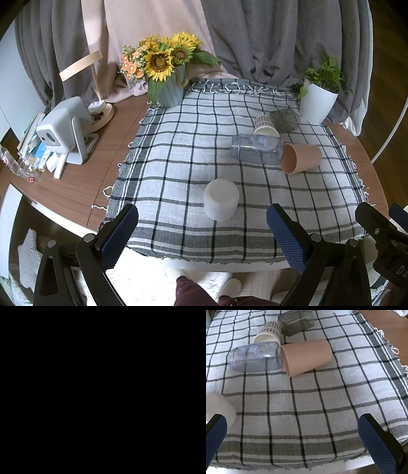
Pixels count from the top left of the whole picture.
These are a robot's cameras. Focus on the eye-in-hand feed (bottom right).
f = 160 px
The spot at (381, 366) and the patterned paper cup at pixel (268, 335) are 0.29 m apart.
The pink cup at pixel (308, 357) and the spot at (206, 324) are 0.47 m apart.
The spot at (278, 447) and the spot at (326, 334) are 0.33 m apart.
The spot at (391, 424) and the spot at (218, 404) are 0.35 m apart.
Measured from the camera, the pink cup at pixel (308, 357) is 0.33 m away.
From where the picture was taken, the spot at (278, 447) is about 0.29 m away.
